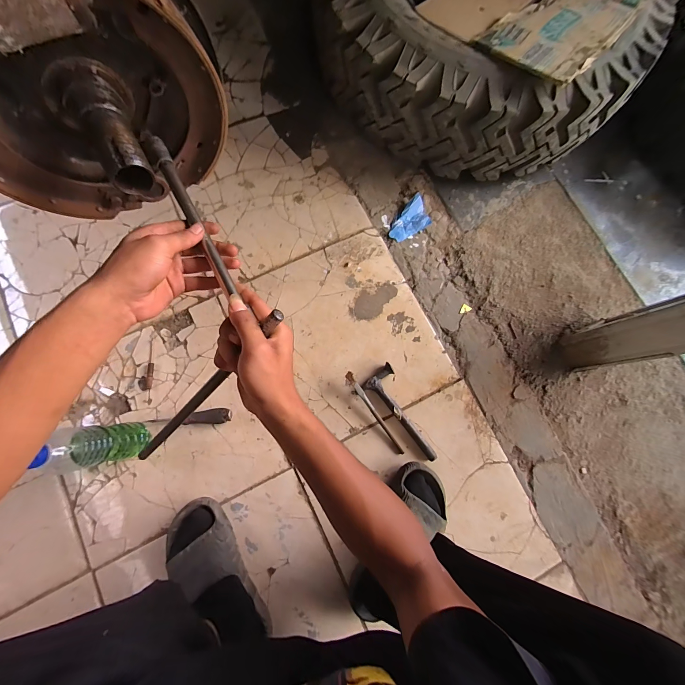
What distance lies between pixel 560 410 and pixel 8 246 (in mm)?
1222

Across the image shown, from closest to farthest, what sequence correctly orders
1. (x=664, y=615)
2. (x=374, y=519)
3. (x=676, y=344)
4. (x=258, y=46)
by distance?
1. (x=374, y=519)
2. (x=676, y=344)
3. (x=664, y=615)
4. (x=258, y=46)

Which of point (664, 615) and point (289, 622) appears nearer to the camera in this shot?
point (289, 622)

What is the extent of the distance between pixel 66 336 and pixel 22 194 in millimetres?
199

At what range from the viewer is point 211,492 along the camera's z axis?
58.2 centimetres

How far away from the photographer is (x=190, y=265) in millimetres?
349

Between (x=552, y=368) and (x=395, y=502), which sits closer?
(x=395, y=502)

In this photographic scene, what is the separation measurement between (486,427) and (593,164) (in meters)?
0.704

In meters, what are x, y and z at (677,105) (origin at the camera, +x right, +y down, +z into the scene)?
(0.731, -0.517, 0.664)

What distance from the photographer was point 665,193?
729 millimetres

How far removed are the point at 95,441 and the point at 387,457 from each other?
0.495 m

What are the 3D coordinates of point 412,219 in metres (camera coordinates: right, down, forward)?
(0.167, -0.292, 0.721)

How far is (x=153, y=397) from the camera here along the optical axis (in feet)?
2.022

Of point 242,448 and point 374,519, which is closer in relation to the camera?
point 374,519

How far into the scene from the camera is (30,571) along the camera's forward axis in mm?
541

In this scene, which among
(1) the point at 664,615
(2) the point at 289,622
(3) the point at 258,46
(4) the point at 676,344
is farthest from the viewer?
(3) the point at 258,46

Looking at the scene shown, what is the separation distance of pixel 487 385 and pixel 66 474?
2.755 feet

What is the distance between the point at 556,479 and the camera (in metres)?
0.619

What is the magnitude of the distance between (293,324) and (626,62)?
0.824 metres

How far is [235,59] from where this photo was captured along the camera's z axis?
0.770 meters

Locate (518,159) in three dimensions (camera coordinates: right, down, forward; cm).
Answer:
(38.1, -39.7, 66.0)

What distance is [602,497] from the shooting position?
2.023 feet

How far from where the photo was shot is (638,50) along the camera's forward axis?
0.600m
